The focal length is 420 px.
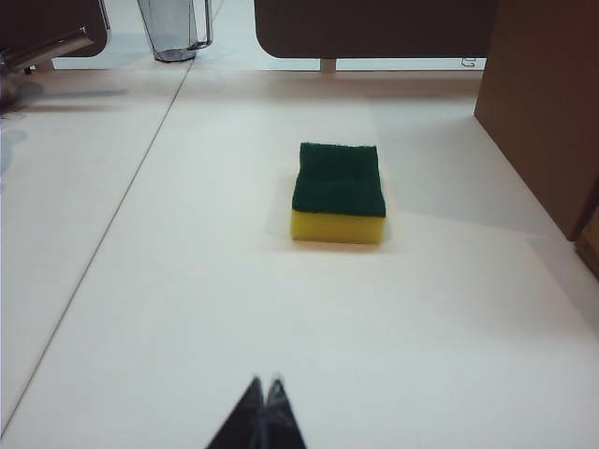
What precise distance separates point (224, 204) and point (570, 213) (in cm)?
27.2

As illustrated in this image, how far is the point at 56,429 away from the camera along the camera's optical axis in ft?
0.679

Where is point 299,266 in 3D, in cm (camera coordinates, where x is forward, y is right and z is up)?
(30.0, -0.6, -2.9)

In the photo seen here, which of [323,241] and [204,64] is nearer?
[323,241]

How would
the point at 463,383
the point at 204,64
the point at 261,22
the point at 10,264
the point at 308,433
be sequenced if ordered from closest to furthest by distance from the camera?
1. the point at 308,433
2. the point at 463,383
3. the point at 10,264
4. the point at 261,22
5. the point at 204,64

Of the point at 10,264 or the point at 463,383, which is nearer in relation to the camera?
the point at 463,383

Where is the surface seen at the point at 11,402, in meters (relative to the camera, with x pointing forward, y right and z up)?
(0.217, -0.152, -0.091)

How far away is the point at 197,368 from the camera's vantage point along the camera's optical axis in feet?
0.772

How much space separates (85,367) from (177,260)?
91 mm

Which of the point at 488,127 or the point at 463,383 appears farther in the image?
the point at 488,127

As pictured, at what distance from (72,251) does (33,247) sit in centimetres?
3.1

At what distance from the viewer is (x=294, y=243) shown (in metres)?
0.320

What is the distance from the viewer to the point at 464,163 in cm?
42.1

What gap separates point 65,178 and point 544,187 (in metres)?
0.419

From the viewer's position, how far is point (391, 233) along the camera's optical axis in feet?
1.086

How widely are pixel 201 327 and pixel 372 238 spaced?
0.138 meters

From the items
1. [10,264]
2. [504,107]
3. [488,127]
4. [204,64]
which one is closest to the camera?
[10,264]

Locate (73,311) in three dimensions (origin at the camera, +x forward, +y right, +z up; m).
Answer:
(0.266, -0.145, -0.053)

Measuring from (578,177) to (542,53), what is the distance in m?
0.118

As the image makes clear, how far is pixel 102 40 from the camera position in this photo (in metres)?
0.574

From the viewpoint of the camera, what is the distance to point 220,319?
0.262 m

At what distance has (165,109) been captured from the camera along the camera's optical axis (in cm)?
50.7

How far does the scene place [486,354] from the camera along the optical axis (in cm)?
24.6
